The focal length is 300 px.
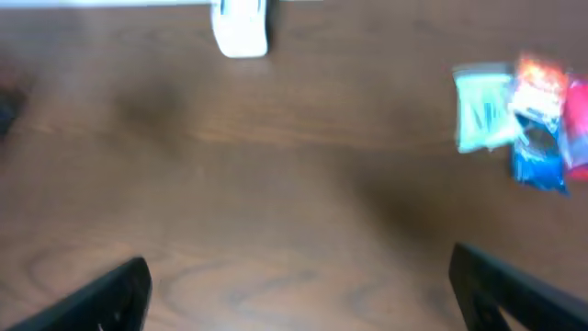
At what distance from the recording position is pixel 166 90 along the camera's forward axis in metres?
0.53

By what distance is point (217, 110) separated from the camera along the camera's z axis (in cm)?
49.9

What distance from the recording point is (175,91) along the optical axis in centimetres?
53.0

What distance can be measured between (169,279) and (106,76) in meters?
0.42

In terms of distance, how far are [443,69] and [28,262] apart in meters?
0.69

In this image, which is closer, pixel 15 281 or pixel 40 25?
pixel 15 281

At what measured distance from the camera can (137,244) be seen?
1.338 ft

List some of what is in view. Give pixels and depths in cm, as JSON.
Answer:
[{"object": "packets", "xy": [485, 108], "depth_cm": 41.0}, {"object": "scanner", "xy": [241, 27], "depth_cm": 49.1}]

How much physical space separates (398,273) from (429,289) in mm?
37

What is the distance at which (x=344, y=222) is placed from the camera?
0.39 metres

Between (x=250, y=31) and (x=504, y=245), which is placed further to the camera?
(x=250, y=31)

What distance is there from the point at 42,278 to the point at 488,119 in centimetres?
64.3

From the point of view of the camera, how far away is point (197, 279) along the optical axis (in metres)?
0.38

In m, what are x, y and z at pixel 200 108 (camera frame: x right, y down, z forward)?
(-0.154, -0.095, 0.505)

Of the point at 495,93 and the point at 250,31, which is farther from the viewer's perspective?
the point at 250,31

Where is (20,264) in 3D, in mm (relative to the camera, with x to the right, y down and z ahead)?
(-379, 140, 413)

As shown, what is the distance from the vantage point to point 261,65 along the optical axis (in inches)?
21.08

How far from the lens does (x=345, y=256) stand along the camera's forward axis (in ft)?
1.21
